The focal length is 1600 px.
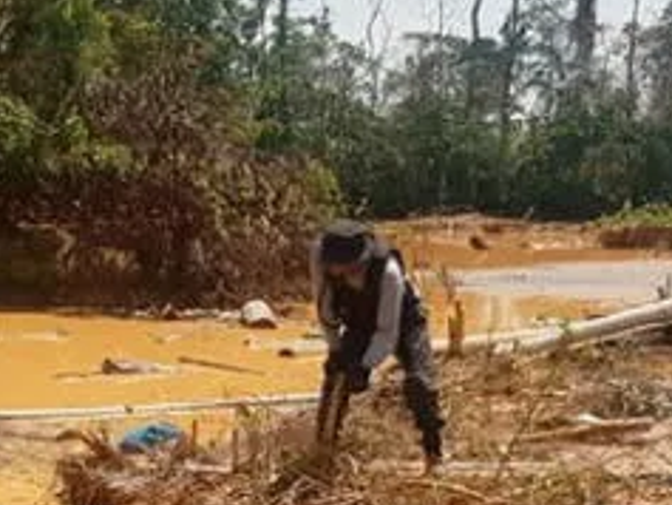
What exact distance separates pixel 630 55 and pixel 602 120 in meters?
7.33

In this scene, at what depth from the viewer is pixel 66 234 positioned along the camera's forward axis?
21.7m

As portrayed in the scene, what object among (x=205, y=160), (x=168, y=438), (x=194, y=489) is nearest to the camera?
(x=194, y=489)

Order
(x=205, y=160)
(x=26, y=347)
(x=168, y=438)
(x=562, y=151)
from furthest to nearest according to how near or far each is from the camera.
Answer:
(x=562, y=151) → (x=205, y=160) → (x=26, y=347) → (x=168, y=438)

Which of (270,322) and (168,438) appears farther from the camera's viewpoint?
(270,322)

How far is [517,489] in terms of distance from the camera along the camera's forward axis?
625 centimetres

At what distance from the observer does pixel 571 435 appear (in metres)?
9.35

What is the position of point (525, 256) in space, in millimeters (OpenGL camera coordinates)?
(3945, -100, -33656)

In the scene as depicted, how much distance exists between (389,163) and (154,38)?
53.1 ft

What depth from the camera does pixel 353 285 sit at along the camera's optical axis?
23.9ft

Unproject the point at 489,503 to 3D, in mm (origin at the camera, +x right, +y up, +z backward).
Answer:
(584, -957, -6100)

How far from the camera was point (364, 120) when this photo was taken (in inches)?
1580

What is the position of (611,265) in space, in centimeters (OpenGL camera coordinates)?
(534, -26, -3155)

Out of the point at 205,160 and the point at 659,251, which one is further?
the point at 659,251

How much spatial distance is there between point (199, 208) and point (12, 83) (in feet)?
11.0

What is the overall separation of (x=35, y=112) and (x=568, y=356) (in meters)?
11.7

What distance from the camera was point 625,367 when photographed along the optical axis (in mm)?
11974

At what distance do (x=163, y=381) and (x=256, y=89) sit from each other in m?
16.9

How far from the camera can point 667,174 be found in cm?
4164

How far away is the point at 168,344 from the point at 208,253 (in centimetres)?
349

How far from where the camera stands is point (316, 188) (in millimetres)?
22516

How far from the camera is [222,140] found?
2154cm

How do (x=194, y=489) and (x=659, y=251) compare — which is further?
(x=659, y=251)
